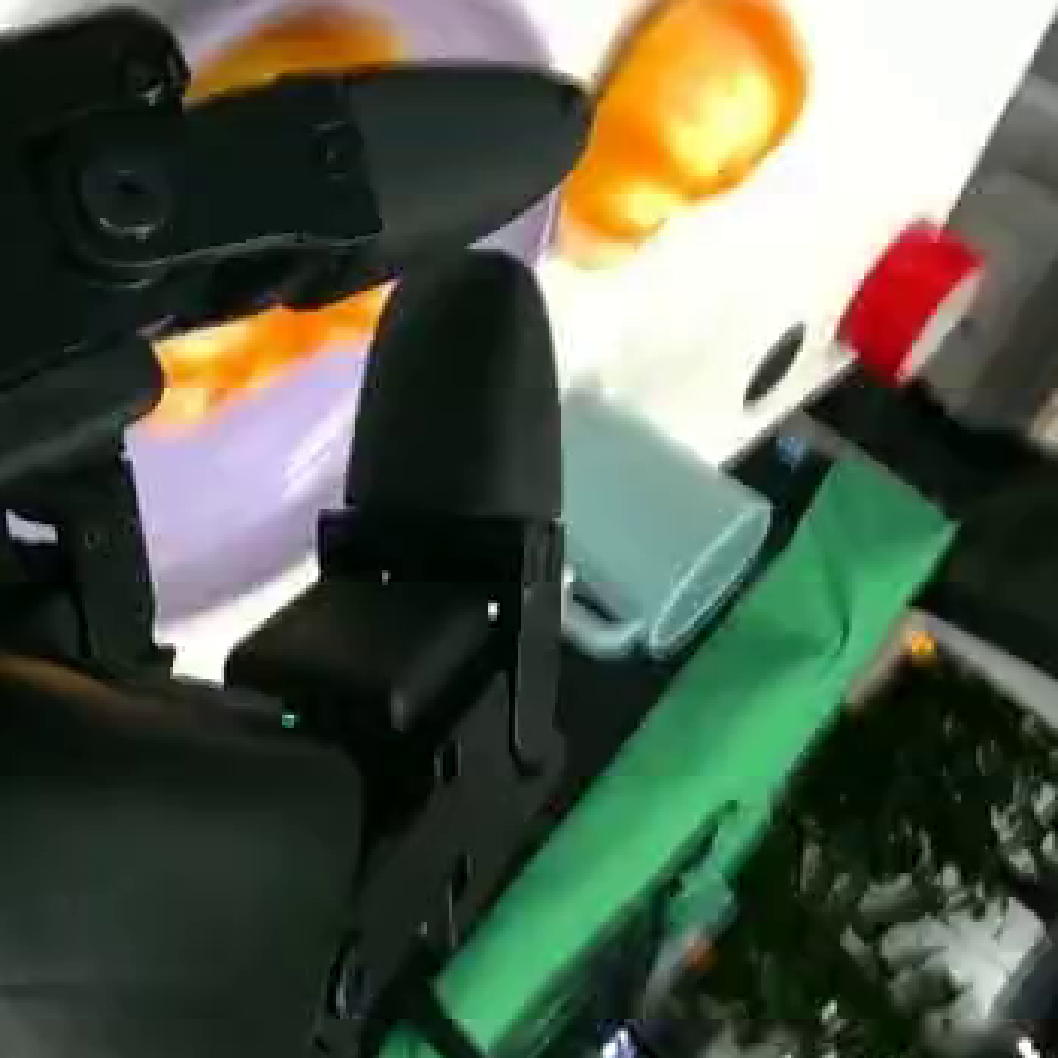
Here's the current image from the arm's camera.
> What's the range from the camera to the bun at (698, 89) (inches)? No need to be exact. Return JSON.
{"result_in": 14}
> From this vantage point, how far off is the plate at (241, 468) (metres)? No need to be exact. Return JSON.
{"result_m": 0.35}
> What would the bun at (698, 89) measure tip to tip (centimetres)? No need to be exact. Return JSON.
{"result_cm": 10}
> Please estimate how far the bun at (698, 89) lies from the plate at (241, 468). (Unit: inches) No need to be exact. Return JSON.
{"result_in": 7}
